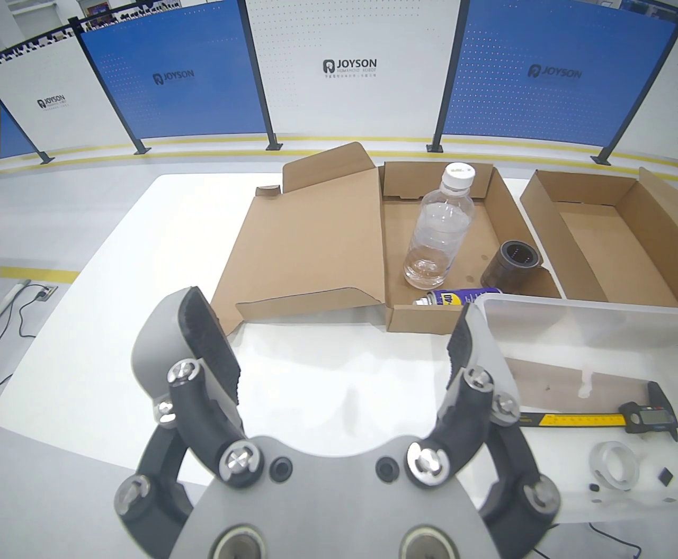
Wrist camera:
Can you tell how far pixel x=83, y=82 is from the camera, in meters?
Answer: ~2.046 m
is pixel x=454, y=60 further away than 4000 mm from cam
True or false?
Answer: False
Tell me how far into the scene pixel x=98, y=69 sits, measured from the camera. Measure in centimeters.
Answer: ~195.7 cm
